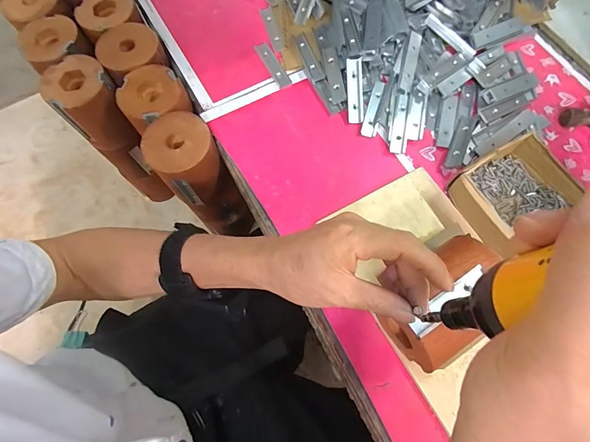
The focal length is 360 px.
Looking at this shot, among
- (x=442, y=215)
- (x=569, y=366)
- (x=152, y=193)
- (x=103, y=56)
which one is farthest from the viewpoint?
(x=152, y=193)

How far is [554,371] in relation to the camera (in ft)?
0.32

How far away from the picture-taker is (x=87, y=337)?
0.41 meters

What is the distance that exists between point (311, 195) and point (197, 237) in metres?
0.15

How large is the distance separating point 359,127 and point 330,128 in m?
0.04

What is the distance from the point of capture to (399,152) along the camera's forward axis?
1.405ft

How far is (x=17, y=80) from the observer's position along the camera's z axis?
133.9 cm

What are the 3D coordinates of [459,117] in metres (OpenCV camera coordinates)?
(0.204, -0.128, 0.443)

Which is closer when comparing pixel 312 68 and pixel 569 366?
pixel 569 366

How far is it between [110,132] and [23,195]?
40.5 cm

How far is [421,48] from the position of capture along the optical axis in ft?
1.53

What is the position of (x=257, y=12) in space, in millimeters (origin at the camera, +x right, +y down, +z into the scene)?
(-53, -298, 509)

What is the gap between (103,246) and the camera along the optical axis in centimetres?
32.8

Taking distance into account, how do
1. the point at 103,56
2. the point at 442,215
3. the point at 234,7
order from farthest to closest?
the point at 234,7
the point at 103,56
the point at 442,215

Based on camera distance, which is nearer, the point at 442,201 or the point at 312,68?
the point at 442,201

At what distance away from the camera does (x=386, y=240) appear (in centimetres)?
23.3

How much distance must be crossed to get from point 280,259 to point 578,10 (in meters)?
0.57

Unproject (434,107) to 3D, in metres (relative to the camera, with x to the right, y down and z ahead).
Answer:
(0.178, -0.144, 0.454)

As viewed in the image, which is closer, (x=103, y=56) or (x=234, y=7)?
(x=103, y=56)

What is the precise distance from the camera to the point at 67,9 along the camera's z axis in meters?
0.49

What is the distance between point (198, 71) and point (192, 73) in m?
0.02

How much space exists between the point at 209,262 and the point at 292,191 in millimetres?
153

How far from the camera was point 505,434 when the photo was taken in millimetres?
113
